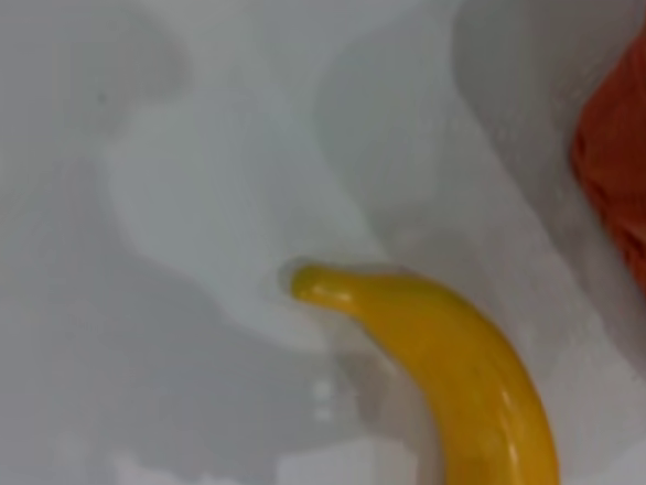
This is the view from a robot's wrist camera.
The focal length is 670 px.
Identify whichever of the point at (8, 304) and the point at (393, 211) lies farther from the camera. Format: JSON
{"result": "point at (393, 211)"}
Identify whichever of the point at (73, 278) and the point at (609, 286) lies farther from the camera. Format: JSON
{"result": "point at (609, 286)"}
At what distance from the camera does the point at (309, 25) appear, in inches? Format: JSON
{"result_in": 10.2}
